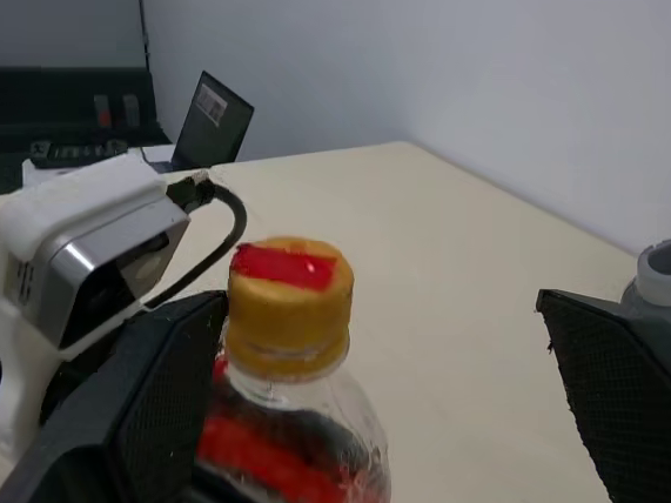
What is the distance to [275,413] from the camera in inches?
4.67

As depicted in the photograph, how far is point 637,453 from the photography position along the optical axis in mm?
69

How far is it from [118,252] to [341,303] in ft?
0.201

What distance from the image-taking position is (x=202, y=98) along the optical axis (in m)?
0.942

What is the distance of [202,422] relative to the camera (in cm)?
8.4

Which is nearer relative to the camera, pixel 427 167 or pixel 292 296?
pixel 292 296

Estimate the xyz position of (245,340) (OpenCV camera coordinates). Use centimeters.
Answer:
(-2.1, 2.1, 10.6)

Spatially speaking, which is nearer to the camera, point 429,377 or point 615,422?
point 615,422

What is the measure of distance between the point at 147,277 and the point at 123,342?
76 millimetres

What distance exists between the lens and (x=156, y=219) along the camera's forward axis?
0.133 meters

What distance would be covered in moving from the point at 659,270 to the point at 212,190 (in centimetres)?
42.8

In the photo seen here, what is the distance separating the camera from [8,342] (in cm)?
13.2

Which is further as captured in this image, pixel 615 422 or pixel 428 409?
pixel 428 409

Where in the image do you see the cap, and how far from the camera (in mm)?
(289, 288), 102 mm

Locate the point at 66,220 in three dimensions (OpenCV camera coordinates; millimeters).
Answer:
(-68, -8, 116)

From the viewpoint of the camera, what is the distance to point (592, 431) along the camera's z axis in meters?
0.081

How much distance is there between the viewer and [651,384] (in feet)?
0.217
